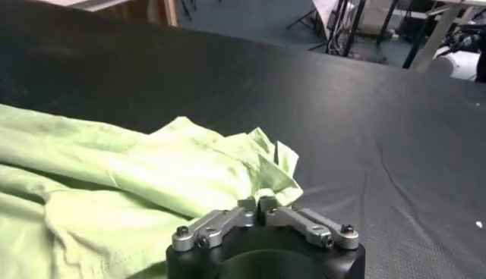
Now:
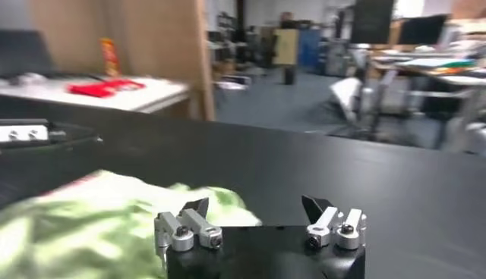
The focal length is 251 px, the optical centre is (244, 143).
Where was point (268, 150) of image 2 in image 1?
[219, 57]
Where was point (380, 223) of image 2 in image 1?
[313, 128]
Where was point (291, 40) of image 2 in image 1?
out of view
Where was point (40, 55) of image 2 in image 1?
out of view
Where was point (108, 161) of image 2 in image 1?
[36, 61]
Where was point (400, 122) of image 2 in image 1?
[376, 44]
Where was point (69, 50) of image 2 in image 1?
out of view
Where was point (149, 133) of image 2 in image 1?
[87, 33]
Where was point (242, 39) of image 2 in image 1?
out of view
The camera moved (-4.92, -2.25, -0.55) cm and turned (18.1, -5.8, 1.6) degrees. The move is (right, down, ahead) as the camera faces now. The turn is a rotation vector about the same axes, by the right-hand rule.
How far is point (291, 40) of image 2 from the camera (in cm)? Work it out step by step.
Match in image 1: out of view, so can't triangulate
Depth by eye ≈ 727.9 cm
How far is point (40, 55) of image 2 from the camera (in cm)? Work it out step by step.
Match in image 1: out of view, so can't triangulate
Depth by eye ≈ 133.8 cm
